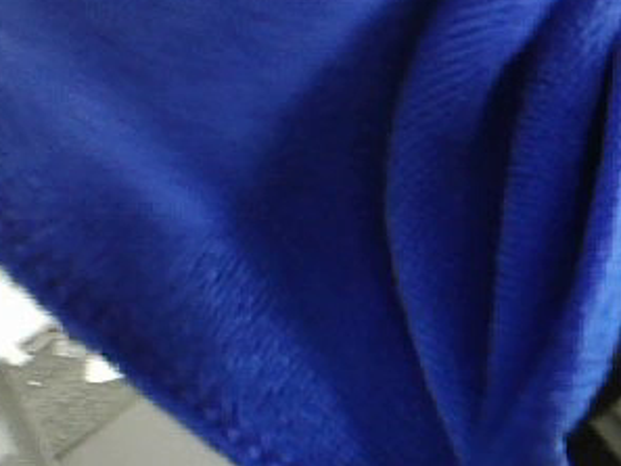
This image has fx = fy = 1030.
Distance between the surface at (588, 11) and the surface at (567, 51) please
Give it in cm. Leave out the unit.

0.6

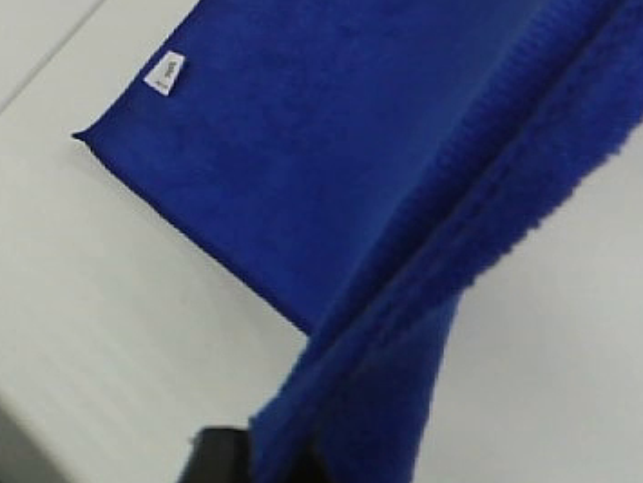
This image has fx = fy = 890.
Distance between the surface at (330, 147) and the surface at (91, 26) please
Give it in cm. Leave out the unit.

18.3

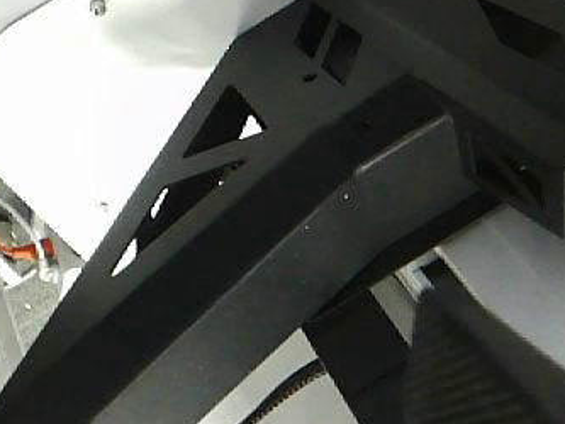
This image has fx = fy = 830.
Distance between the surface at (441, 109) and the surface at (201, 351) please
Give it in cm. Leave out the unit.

13.4

